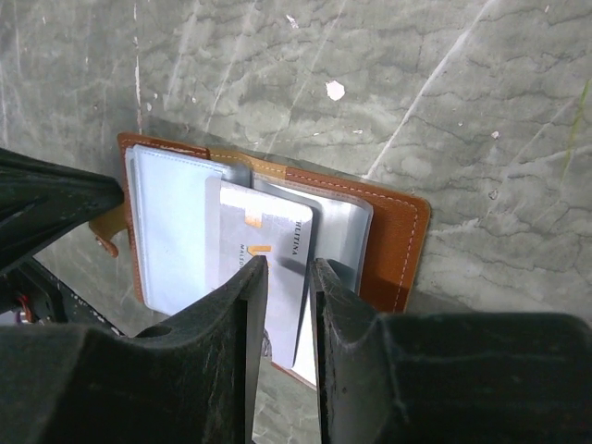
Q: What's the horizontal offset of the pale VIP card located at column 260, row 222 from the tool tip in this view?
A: Left 15 mm.
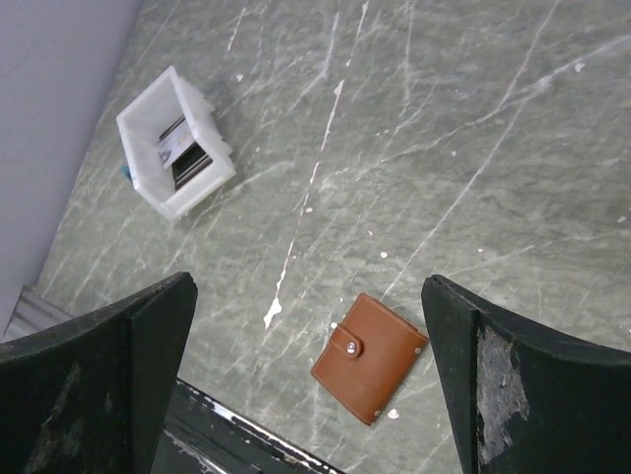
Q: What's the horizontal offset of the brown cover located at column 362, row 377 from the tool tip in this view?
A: Right 42 mm.
